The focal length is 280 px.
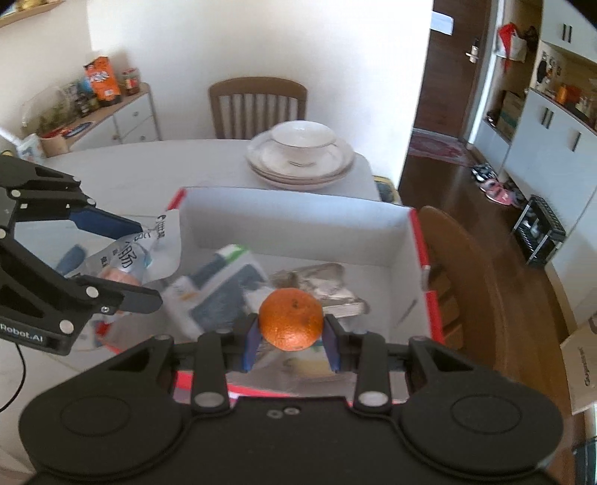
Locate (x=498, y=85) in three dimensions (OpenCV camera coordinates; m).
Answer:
(1.964, -1.622, 1.718)

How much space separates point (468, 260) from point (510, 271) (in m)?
1.457

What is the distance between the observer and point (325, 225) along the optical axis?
330 millimetres

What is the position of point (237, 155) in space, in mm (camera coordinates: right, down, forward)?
(-122, -220, 575)

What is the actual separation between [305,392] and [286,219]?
197mm

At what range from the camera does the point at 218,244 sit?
378 millimetres

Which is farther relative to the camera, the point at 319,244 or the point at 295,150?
the point at 295,150

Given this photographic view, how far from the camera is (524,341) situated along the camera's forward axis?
3.366ft

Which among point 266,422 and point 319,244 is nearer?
point 266,422

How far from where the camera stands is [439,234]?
0.426 metres

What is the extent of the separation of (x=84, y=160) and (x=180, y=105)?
2.307 feet

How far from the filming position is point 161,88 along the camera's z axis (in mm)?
1086

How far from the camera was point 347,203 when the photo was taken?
0.303 meters

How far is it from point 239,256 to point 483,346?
0.326 meters

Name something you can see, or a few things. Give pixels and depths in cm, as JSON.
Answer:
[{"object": "wooden chair", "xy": [258, 106], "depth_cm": 111.4}, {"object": "orange", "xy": [291, 319], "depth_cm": 13.2}, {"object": "pouch", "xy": [146, 254], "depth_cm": 15.8}]

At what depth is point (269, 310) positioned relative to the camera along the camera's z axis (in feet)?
0.447

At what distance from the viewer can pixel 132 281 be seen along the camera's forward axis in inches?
5.95

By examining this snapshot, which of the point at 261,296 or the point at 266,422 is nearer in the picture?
the point at 266,422
